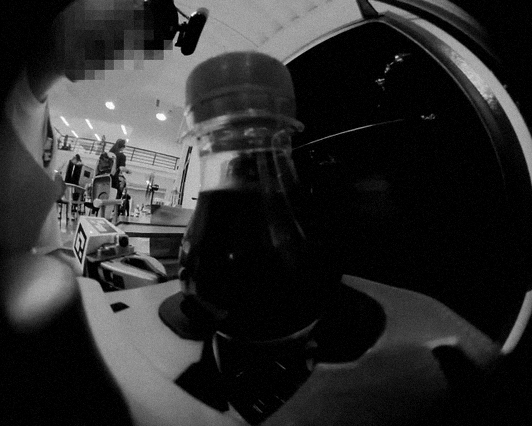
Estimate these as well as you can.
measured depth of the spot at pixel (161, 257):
0.67 meters
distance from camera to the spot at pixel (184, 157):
5.57 meters
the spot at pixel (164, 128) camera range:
4.49 meters
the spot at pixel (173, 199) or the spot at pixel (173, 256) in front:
The spot at pixel (173, 256)
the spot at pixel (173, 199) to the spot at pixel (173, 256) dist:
5.60 meters
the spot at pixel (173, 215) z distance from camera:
0.75 meters
